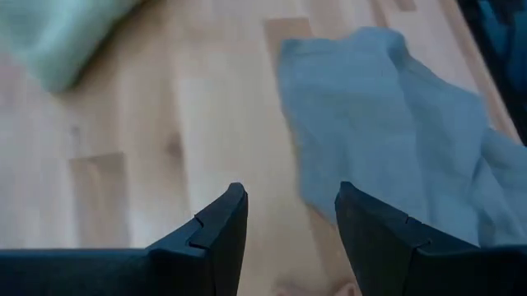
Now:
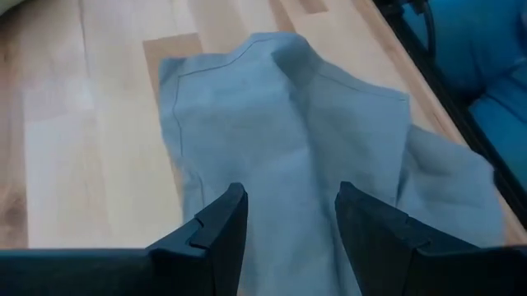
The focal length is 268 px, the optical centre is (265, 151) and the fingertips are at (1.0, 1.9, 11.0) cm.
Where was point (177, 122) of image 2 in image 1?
[292, 93]
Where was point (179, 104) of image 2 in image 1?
[295, 78]
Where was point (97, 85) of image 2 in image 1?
[228, 53]
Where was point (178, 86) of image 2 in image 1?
[294, 63]
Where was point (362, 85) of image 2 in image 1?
[443, 84]
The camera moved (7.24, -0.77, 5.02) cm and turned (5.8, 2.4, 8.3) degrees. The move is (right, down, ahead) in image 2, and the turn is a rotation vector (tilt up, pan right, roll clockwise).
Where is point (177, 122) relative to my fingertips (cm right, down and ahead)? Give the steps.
Same point in image 1: (292, 93)
Lens distortion: small
Without the rotation = (292, 93) rotated by (-5.8, -2.4, -8.3) degrees = (274, 119)
Shift in x = 274 - 177 = 97 px
Pixels from centre = 274 - 265 = 9 px
Depth = (focal length * move right - pixels from centre * move ahead) / shift = (268 * 7.24 - 9 * 5.02) / 97 = (1940.32 - 45.18) / 97 = 1895.14 / 97 = 19.5 cm
Right of the camera = (x - centre x) * depth / focal length = (177 - 265) * 19.5 / 268 = -6.4 cm
Down from the camera = (y - centre y) * depth / focal length = (122 - 151) * 19.5 / 268 = -2.1 cm
From the fingertips = (right, down, depth) - fingertips = (-6.4, -2.1, 19.5) - (1.0, 1.9, 11.0) = (-7.4, -4.0, 8.5) cm
Is that point where the fingertips would close? no
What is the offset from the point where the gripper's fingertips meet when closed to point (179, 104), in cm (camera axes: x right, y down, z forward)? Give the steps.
Same point in image 1: (295, 78)
Lens distortion: small
Without the rotation = (295, 78) rotated by (-5.8, -2.4, -8.3) degrees = (275, 104)
Shift in x = 275 - 179 = 96 px
Pixels from centre = 275 - 265 = 10 px
Depth = (focal length * move right - pixels from centre * move ahead) / shift = (268 * 7.24 - 10 * 5.02) / 96 = (1940.32 - 50.2) / 96 = 1890.12 / 96 = 19.7 cm
Right of the camera = (x - centre x) * depth / focal length = (179 - 265) * 19.7 / 268 = -6.3 cm
Down from the camera = (y - centre y) * depth / focal length = (104 - 151) * 19.7 / 268 = -3.5 cm
From the fingertips = (right, down, depth) - fingertips = (-6.3, -3.5, 19.7) - (1.0, 1.9, 11.0) = (-7.3, -5.4, 8.7) cm
Is that point where the fingertips would close? no
